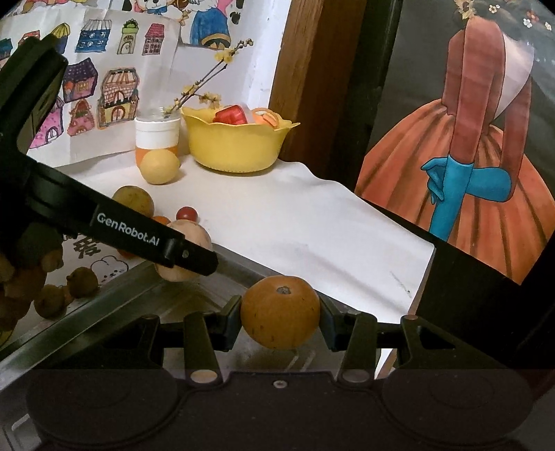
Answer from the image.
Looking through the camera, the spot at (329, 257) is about 29.6 cm away.
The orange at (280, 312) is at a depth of 11.6 cm.
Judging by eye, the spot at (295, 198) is 40.9 cm from the camera.
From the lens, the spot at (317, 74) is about 48.4 cm away.
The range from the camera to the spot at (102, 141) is 34.0 cm.
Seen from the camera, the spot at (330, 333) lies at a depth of 10.4 cm.
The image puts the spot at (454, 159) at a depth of 51.9 cm.
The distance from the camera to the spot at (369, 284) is 26.8 cm.
